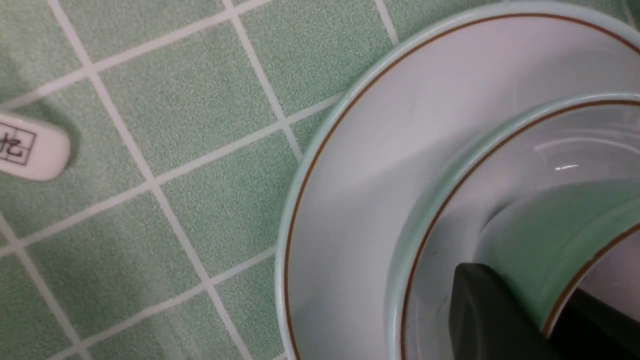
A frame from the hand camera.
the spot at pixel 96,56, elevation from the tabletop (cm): 0
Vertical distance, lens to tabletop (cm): 15
